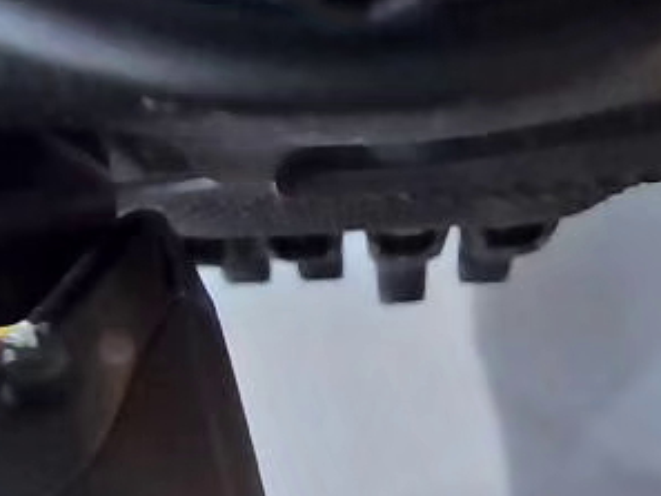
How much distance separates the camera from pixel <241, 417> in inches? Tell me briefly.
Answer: Roughly 3.1 inches from the viewpoint.
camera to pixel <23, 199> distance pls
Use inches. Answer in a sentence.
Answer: It's roughly 2.7 inches from the lens.
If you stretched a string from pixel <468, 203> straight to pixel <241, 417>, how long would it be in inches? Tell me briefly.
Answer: Estimated: 1.5 inches.
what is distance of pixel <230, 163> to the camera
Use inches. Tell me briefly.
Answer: Depth: 2.8 inches.
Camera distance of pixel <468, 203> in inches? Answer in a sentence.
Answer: It's about 3.4 inches away.
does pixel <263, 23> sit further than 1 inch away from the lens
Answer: yes
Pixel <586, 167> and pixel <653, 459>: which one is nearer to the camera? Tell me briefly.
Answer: Closer: pixel <586, 167>
